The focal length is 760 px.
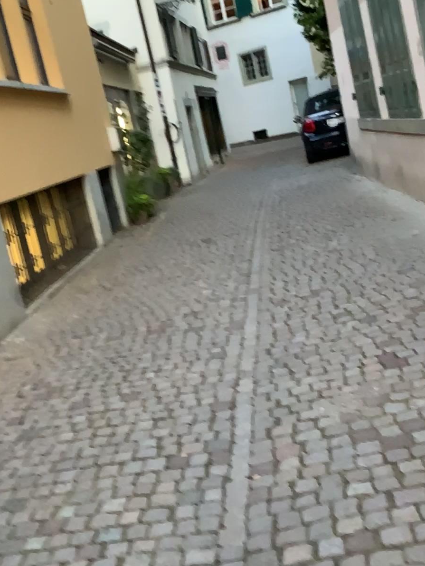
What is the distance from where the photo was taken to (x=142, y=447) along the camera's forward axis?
339cm

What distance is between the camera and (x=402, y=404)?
10.6 ft

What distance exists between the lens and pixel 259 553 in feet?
7.98

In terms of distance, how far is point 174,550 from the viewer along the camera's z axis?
2.55m

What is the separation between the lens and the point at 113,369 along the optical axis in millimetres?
4564

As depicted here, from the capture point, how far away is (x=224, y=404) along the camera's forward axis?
12.2 feet

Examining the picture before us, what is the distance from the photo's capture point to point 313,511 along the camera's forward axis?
2.60m

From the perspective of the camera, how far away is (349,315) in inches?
182

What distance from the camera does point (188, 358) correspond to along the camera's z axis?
452cm

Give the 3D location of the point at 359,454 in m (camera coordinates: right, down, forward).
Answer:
(0.55, 0.64, 2.89)
